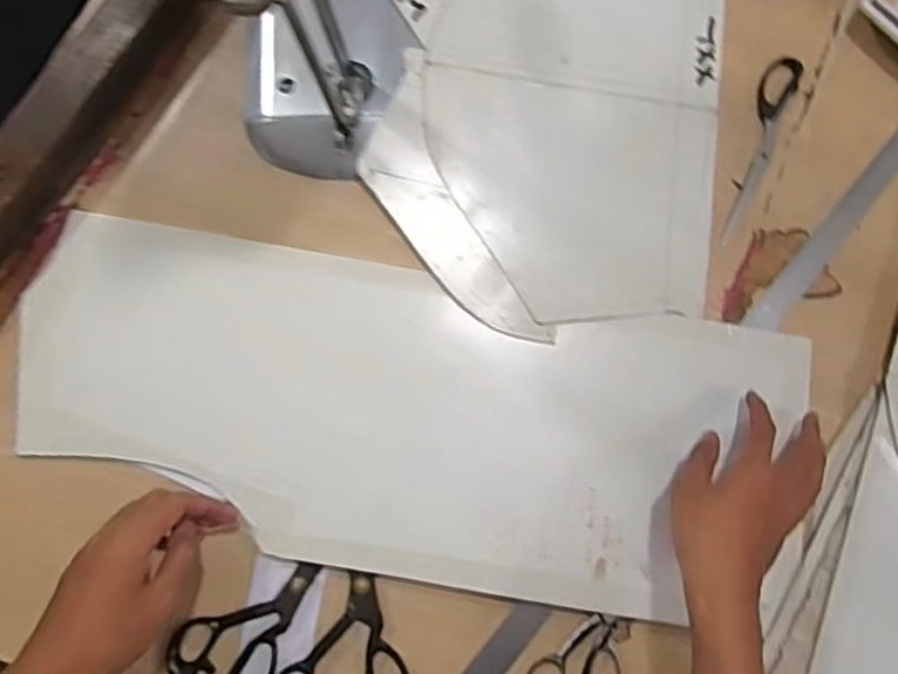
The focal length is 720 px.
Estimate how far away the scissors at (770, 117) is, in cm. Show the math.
Opposite edges: (790, 56), (717, 240)
Real size across the view ≈ 19.3 cm
Size in the image = √((790 − 717)² + (240 − 56)²) = 198 px
Distance = focal length × real size ÷ size in the image = 720 × 19.3 ÷ 198 = 70.2 cm
